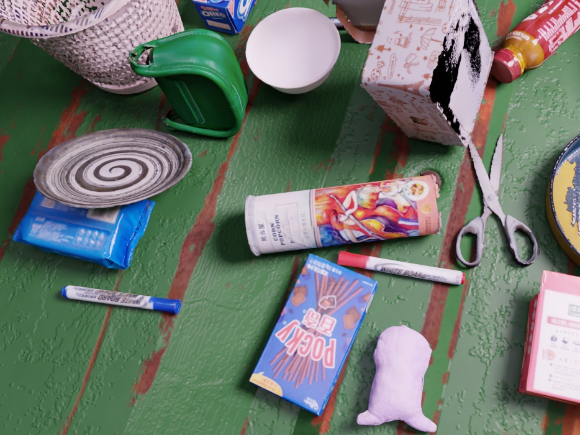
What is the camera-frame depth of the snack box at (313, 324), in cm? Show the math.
Edge pixels: (346, 268), (284, 399)
Actual size parallel to the image plane ≈ 16.0 cm
Apparent size = √((346 − 284)² + (399 − 268)²) = 145 px
Focal length ≈ 570 px
Depth = focal length × actual size ÷ apparent size = 570 × 16.0 ÷ 145 = 62.9 cm
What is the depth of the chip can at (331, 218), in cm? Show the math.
Edge pixels: (244, 219), (440, 195)
Actual size parallel to the image plane ≈ 22.6 cm
Apparent size = √((440 − 244)² + (219 − 195)²) = 197 px
Depth = focal length × actual size ÷ apparent size = 570 × 22.6 ÷ 197 = 65.4 cm
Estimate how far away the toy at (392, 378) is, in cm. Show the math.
Edge pixels: (405, 325), (405, 423)
Actual size parallel to the image plane ≈ 10.3 cm
Apparent size = 423 − 325 = 98 px
Depth = focal length × actual size ÷ apparent size = 570 × 10.3 ÷ 98 = 59.9 cm
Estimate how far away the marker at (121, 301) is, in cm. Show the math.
Edge pixels: (61, 291), (181, 307)
Actual size parallel to the image plane ≈ 14.2 cm
Apparent size = √((181 − 61)² + (307 − 291)²) = 121 px
Depth = focal length × actual size ÷ apparent size = 570 × 14.2 ÷ 121 = 66.9 cm
